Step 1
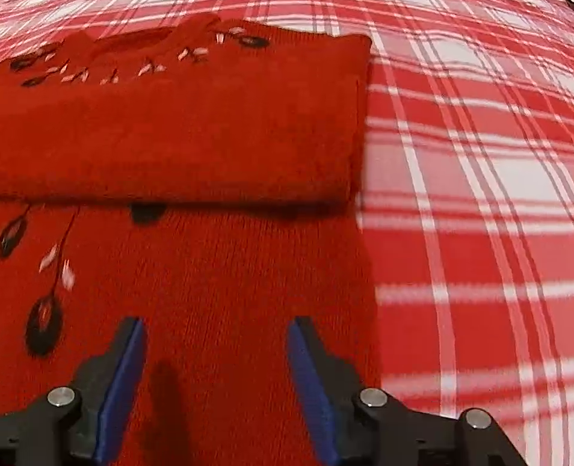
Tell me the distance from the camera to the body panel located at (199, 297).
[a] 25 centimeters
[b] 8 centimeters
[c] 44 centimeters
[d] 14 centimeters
d
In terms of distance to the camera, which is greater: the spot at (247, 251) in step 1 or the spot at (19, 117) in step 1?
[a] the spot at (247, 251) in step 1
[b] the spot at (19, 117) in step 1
b
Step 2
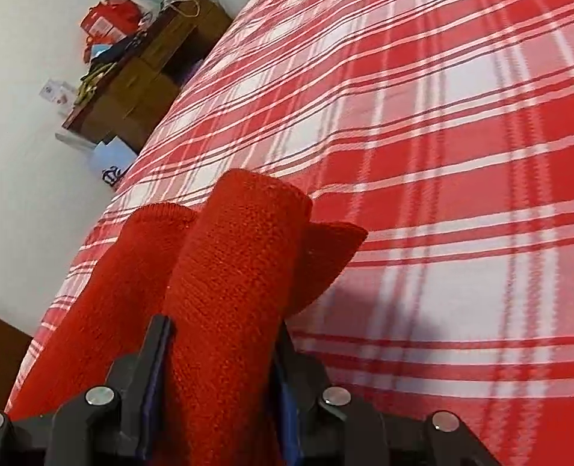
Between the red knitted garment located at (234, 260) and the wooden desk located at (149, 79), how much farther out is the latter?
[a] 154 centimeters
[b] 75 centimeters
a
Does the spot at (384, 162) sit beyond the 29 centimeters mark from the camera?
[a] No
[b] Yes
a
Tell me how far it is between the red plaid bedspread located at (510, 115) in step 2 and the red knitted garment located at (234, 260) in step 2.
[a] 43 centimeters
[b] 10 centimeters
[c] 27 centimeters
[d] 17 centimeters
d
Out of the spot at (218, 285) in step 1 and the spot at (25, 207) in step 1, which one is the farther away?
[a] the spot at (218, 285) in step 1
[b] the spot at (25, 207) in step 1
b
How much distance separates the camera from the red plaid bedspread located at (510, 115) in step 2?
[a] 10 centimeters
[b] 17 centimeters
b
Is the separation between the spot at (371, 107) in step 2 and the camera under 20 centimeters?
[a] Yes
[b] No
b
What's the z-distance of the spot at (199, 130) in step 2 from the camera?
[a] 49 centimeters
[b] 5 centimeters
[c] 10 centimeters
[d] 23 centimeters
a
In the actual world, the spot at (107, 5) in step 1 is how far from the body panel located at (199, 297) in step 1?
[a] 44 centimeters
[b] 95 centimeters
a
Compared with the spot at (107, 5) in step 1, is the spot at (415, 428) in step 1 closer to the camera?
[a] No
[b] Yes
b
